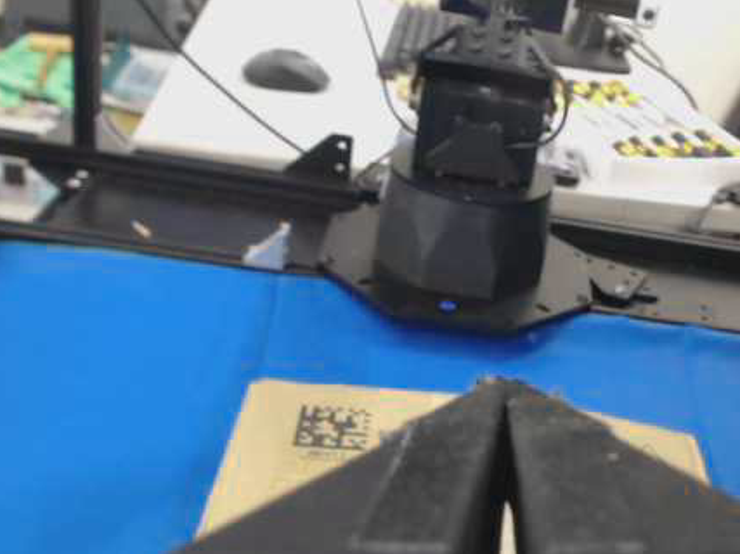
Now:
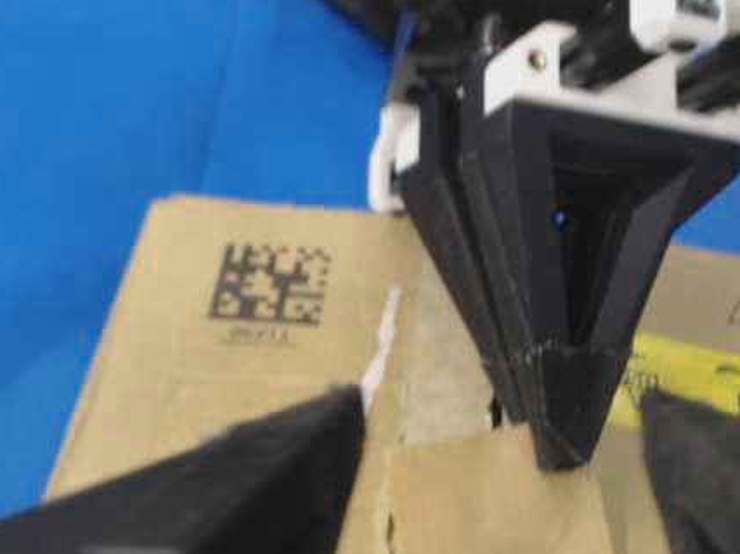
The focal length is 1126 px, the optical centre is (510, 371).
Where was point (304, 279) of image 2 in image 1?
[354, 425]
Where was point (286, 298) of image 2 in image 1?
[343, 435]
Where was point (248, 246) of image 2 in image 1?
[316, 407]
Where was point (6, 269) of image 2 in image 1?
[111, 458]
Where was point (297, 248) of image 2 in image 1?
[348, 408]
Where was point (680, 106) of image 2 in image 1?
[592, 300]
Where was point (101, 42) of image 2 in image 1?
[176, 311]
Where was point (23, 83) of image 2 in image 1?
[119, 337]
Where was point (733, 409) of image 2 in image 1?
hidden
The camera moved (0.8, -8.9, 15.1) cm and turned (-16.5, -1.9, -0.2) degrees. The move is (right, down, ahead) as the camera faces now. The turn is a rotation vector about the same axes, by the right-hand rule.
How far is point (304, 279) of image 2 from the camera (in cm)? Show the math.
Match in image 1: (354, 425)
Lens distortion: small
Corrected for the turn = (354, 425) rotated by (16.5, 1.9, 0.2) degrees = (389, 95)
Shift in y = 95 - 279 = -184 px
Pixels from centre = 95 - 371 = -276 px
Depth = (focal length × move down - pixels from centre × move ahead) / shift = (1126 × (-8.9) - (-276) × 15.1) / (-184) = (-10021.4 - (-4167.6)) / (-184) = -5853.8 / (-184) = 31.8 cm
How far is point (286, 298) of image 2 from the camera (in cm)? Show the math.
Match in image 1: (343, 435)
Lens distortion: small
Corrected for the turn = (343, 435) rotated by (16.5, 1.9, 0.2) degrees = (378, 106)
Shift in y = 106 - 298 = -192 px
Pixels from centre = 106 - 371 = -265 px
Depth = (focal length × move down - pixels from centre × move ahead) / shift = (1126 × (-8.9) - (-265) × 15.1) / (-192) = (-10021.4 - (-4001.5)) / (-192) = -6019.9 / (-192) = 31.4 cm
